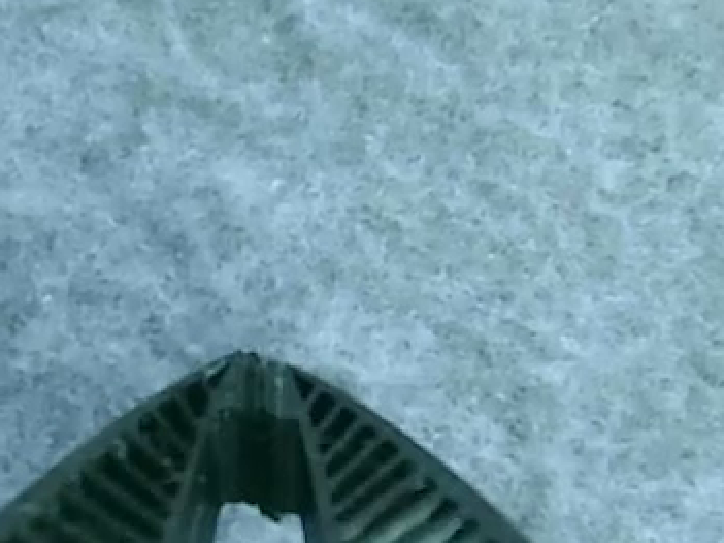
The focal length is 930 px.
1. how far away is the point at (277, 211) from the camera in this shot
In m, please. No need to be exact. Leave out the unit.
0.15
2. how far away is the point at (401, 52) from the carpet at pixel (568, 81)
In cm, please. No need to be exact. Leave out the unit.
3
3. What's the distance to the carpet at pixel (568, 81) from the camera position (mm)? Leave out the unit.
164
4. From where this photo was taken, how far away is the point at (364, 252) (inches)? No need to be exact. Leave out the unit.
6
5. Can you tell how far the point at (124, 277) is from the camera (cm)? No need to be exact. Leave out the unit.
14
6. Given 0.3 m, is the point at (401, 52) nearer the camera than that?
yes
